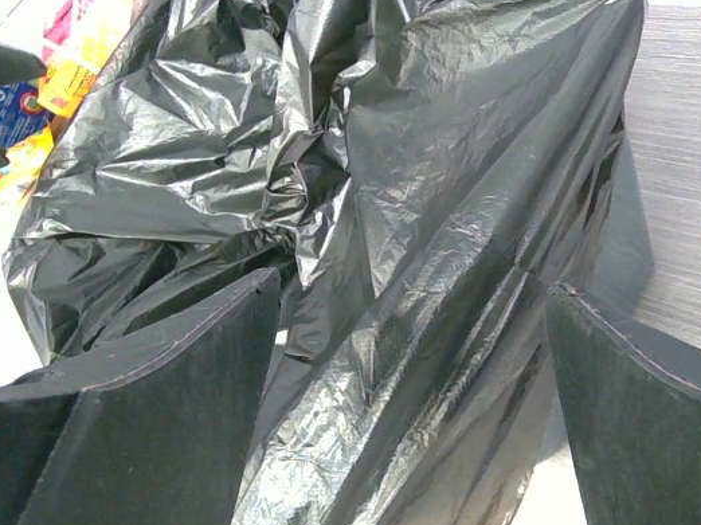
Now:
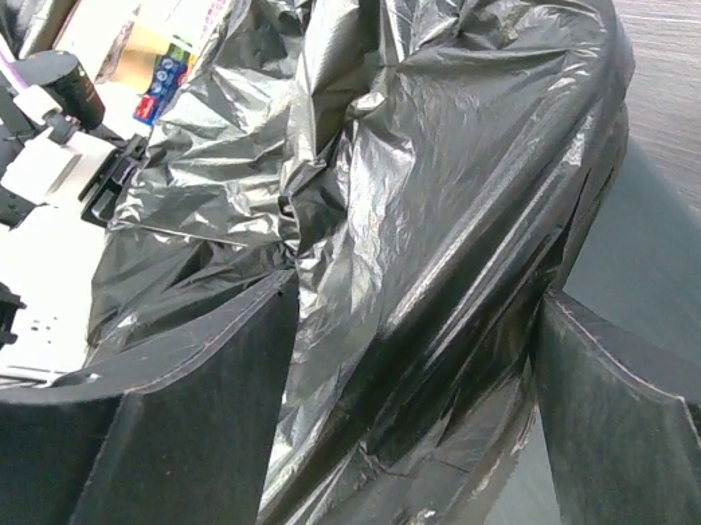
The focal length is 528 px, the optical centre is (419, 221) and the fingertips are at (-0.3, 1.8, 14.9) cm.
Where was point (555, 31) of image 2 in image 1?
out of view
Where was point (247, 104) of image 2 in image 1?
[195, 99]
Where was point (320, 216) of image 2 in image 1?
[323, 178]
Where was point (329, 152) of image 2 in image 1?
[322, 120]
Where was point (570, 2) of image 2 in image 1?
out of view
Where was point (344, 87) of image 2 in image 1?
[338, 57]
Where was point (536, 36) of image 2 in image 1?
out of view
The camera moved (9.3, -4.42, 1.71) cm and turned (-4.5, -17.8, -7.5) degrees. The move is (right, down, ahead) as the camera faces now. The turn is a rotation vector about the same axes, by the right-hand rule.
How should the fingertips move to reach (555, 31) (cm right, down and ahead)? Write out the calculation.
Same point in image 1: out of view, so can't triangulate
Estimated depth ≈ 13.3 cm
Right of the camera = (x − centre x) × depth ÷ focal length = (555 − 419) × 13.3 ÷ 528 = 3.4 cm
Down from the camera = (y − centre y) × depth ÷ focal length = (31 − 221) × 13.3 ÷ 528 = -4.8 cm
Offset = (right, down, depth) − fingertips = (3.4, -4.8, 13.3) − (-0.3, 1.8, 14.9) = (3.7, -6.6, -1.6) cm
Would closing now pinch that exact spot? no
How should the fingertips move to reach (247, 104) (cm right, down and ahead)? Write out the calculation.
Same point in image 1: (195, 99)
Lens distortion: small
With the camera's turn undone = (195, 99) rotated by (4.5, 17.8, 7.5) degrees = (387, 48)
Shift in x = 387 − 247 = 140 px
Pixels from centre = 387 − 419 = -32 px
Depth = (focal length × move right − pixels from centre × move ahead) ÷ shift = (528 × 9.3 − (-32) × 1.71) ÷ 140 = (4910.4 − (-54.72)) ÷ 140 = 4965.12 ÷ 140 = 35.5 cm
Right of the camera = (x − centre x) × depth ÷ focal length = (247 − 419) × 35.5 ÷ 528 = -11.6 cm
Down from the camera = (y − centre y) × depth ÷ focal length = (104 − 221) × 35.5 ÷ 528 = -7.9 cm
Offset = (right, down, depth) − fingertips = (-11.6, -7.9, 35.5) − (-0.3, 1.8, 14.9) = (-11.3, -9.7, 20.6) cm
Would closing now pinch that exact spot? no
